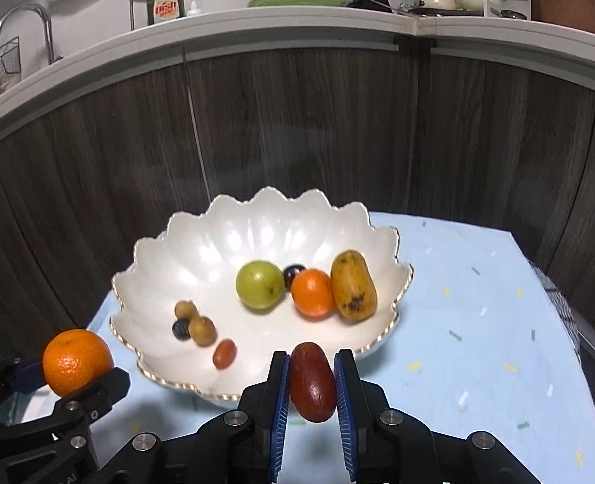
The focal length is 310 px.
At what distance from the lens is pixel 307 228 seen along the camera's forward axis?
376mm

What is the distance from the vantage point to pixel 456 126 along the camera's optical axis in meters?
0.485

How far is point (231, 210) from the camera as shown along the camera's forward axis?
387 mm

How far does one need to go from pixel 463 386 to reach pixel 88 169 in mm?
605

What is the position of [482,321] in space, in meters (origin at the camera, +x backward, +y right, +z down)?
(-0.269, 0.193, 0.078)

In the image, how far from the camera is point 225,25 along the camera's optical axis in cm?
37.9

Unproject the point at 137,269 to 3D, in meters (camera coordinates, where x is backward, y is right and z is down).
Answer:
(-0.295, -0.171, 0.025)

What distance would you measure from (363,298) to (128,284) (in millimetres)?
228

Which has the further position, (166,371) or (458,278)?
(458,278)

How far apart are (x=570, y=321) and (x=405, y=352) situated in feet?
0.750

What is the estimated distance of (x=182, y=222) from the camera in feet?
1.182

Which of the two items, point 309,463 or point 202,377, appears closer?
point 309,463

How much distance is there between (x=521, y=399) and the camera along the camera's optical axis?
0.614ft

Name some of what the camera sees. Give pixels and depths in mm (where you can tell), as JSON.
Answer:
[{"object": "smooth dark-red oval fruit", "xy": [313, 388], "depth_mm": 98}, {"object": "scalloped white bowl", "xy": [148, 255], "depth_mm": 315}, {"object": "green bottle", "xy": [167, 5]}]

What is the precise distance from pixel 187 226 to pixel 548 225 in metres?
0.509

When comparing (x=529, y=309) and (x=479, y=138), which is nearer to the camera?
(x=529, y=309)

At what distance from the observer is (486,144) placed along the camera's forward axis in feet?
1.405

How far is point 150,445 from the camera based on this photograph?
57mm
